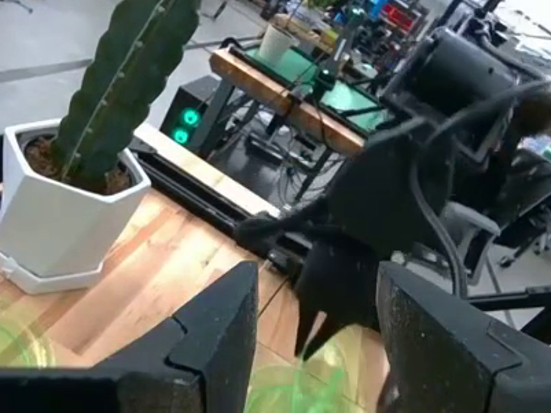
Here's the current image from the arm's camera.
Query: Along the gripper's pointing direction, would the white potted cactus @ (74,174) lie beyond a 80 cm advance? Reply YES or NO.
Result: NO
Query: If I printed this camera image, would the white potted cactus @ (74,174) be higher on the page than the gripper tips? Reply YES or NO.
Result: YES.
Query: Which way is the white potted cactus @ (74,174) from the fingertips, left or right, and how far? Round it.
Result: Best guess: 0.22 m left.
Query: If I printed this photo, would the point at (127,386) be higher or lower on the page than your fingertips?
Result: The point at (127,386) is lower in the photo.
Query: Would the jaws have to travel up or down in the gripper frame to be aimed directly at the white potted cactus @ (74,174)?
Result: Shift down.
